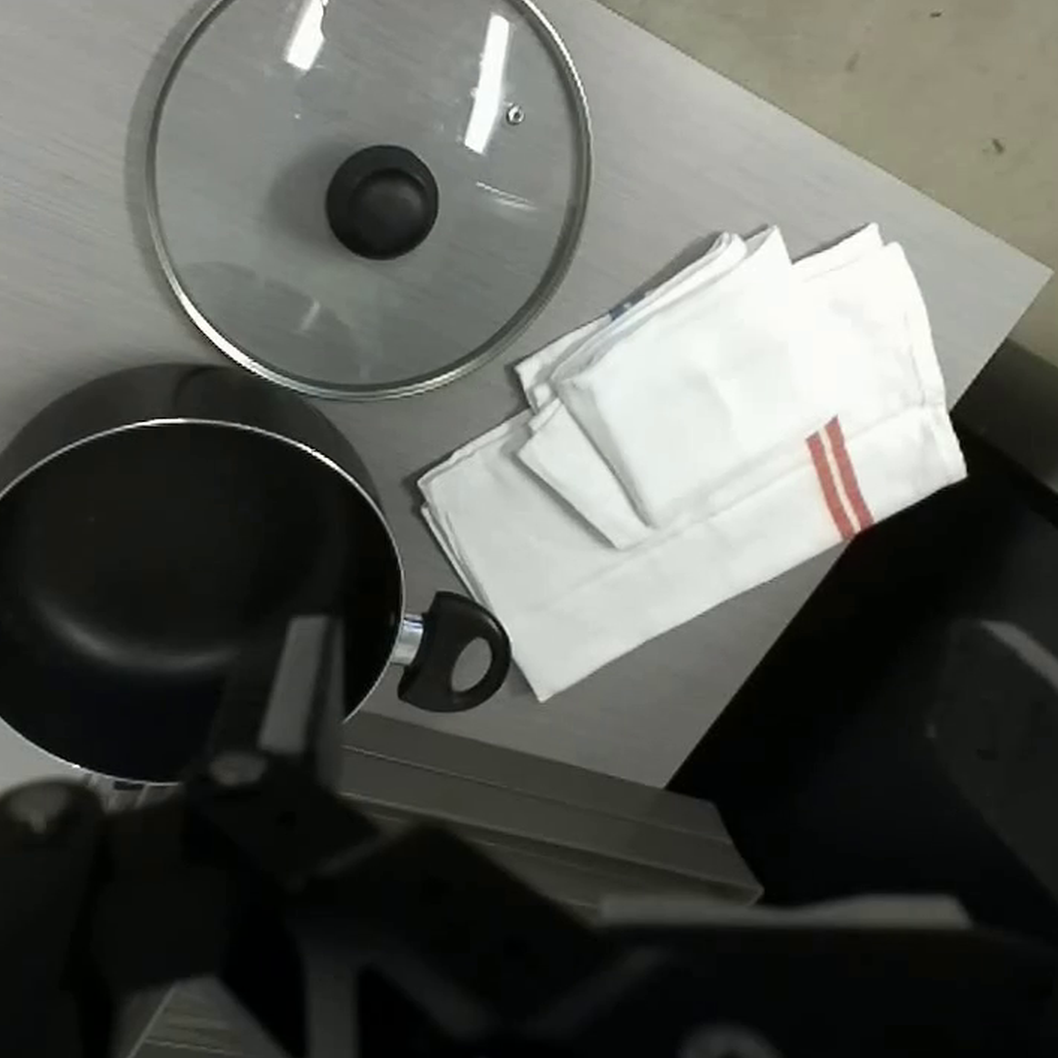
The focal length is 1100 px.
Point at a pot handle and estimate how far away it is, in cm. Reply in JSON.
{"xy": [460, 621], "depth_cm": 65.3}
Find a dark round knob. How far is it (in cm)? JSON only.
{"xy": [379, 202], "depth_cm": 55.2}
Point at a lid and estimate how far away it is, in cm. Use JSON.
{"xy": [373, 117], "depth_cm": 58.3}
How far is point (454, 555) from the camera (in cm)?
73.0
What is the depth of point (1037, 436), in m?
0.71
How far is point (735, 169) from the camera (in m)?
0.63
